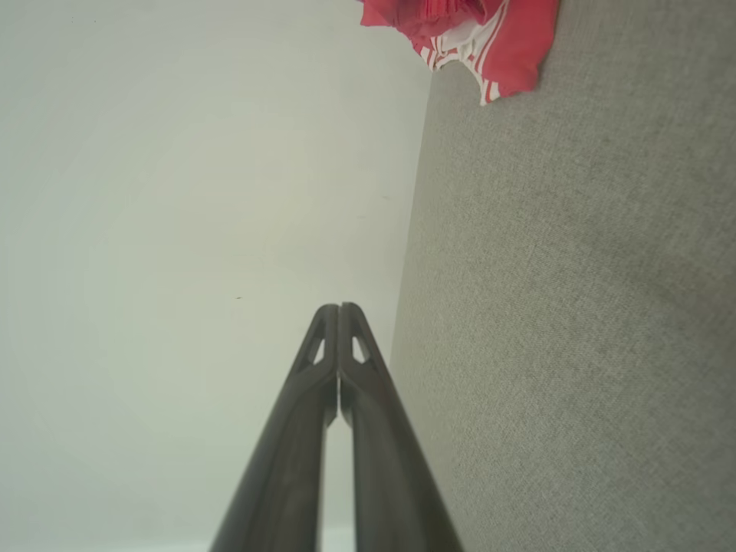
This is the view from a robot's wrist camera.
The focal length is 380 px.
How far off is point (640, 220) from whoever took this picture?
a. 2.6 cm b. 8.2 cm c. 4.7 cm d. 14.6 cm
d.

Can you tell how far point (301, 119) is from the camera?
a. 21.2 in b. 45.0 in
a.

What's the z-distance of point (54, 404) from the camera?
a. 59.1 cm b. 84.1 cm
a.

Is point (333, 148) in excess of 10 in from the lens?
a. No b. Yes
b.

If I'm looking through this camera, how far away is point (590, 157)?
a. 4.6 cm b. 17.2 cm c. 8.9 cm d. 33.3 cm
b.

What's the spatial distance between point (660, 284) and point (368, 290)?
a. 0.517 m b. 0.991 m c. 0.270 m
a.

